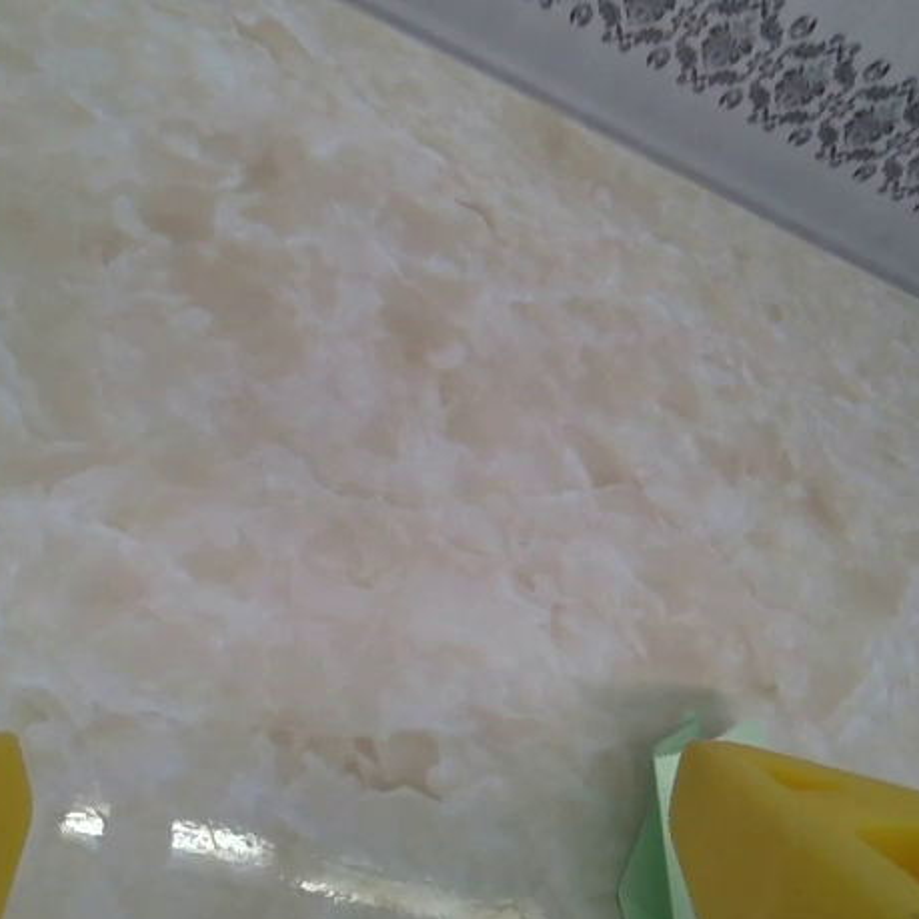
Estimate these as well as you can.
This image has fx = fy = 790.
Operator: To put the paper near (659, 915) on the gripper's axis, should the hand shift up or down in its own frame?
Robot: Move the gripper down.
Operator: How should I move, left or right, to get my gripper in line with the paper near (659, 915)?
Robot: For the paper near (659, 915), it's right.
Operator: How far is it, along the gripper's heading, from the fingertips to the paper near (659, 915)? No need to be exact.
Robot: It's 16 cm.
